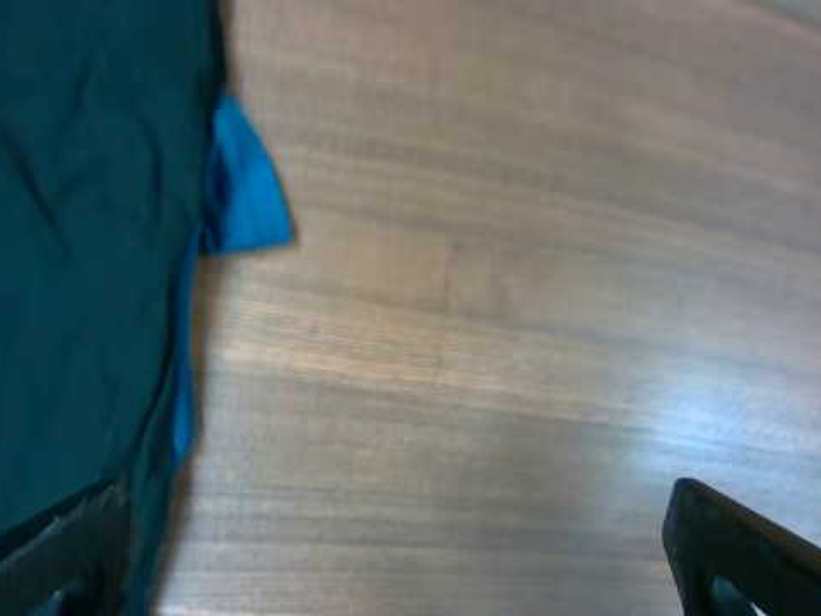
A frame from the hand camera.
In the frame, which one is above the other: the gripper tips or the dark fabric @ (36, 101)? the dark fabric @ (36, 101)
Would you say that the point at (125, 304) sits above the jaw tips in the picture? yes
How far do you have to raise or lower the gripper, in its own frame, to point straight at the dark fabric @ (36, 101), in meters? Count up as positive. 0.046
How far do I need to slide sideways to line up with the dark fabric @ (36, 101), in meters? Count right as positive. -0.174
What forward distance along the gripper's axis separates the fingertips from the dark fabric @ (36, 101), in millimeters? 206
